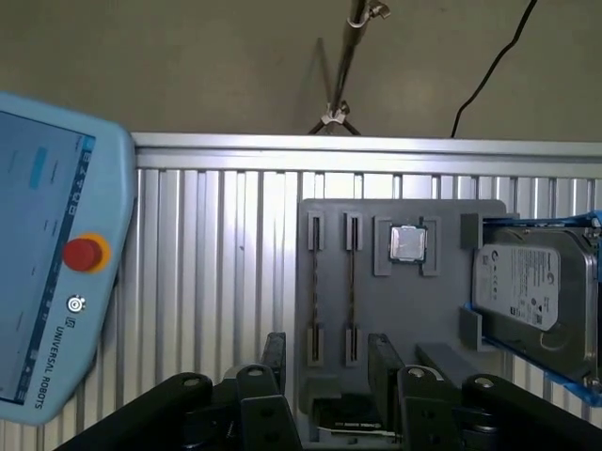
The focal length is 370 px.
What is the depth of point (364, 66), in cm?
115.6
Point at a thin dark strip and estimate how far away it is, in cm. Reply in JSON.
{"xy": [316, 291], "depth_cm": 36.5}
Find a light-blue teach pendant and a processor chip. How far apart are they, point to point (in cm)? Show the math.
Light-blue teach pendant: at (48, 272), depth ≈ 34.4 cm
Processor chip: at (408, 242), depth ≈ 35.5 cm
Difference across the image ≈ 34.0 cm
Depth difference = 35.5 - 34.4 = 1.1 cm
Straight-line distance = sqrt(difference across the image^2 + depth difference^2) = sqrt(34.0^2 + 1.1^2) = 34.0 cm
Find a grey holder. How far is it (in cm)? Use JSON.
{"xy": [329, 211], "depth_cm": 36.5}
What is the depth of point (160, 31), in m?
1.169
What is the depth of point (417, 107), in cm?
115.2
